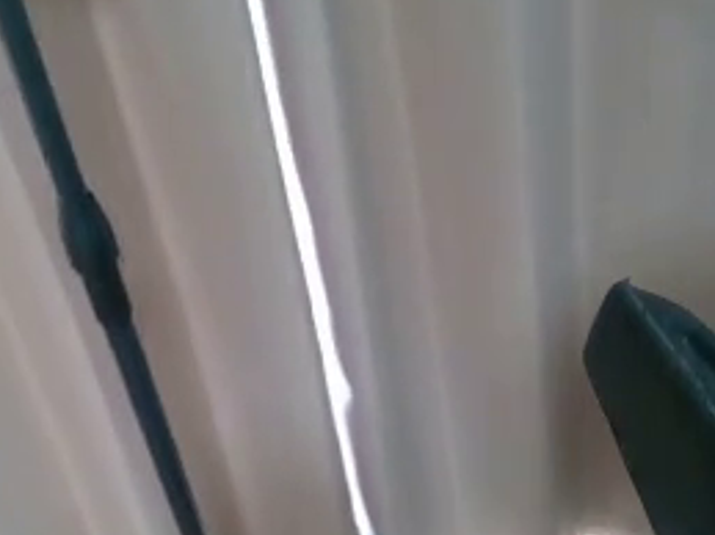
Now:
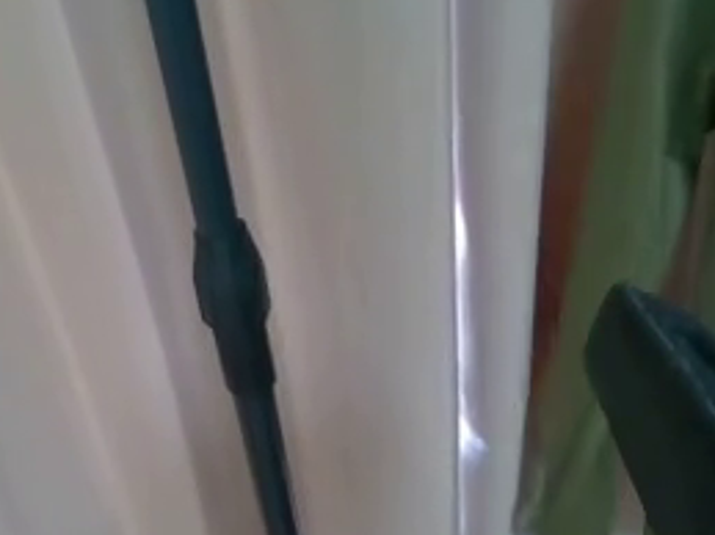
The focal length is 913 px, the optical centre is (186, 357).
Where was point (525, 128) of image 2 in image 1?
[334, 134]
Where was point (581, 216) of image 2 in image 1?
[396, 202]
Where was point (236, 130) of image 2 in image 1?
[125, 146]
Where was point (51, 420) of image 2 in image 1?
[0, 385]
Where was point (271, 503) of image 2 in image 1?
[147, 421]
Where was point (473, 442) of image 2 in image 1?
[346, 394]
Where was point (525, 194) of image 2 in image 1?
[345, 185]
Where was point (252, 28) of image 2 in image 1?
[127, 69]
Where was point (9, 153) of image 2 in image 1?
out of view
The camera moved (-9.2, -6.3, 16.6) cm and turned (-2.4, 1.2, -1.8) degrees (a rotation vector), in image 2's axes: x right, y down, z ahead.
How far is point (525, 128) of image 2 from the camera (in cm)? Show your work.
In image 1: (334, 134)
Lens distortion: small
Without the rotation = (334, 134) rotated by (2.4, -1.2, 1.8) degrees = (324, 98)
Shift in x = 324 − 525 = -201 px
Pixels from centre = 324 − 186 = 138 px
Depth = (focal length × move right − pixels from centre × move ahead) ÷ shift = (913 × (-9.2) − 138 × 16.6) ÷ (-201) = (-8399.6 − 2290.8) ÷ (-201) = -10690.4 ÷ (-201) = 53.2 cm
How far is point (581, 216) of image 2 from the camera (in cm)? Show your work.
In image 1: (396, 202)
Lens distortion: small
Without the rotation = (396, 202) rotated by (2.4, -1.2, 1.8) degrees = (383, 170)
Shift in x = 383 − 581 = -198 px
Pixels from centre = 383 − 186 = 197 px
Depth = (focal length × move right − pixels from centre × move ahead) ÷ shift = (913 × (-9.2) − 197 × 16.6) ÷ (-198) = (-8399.6 − 3270.2) ÷ (-198) = -11669.8 ÷ (-198) = 58.9 cm
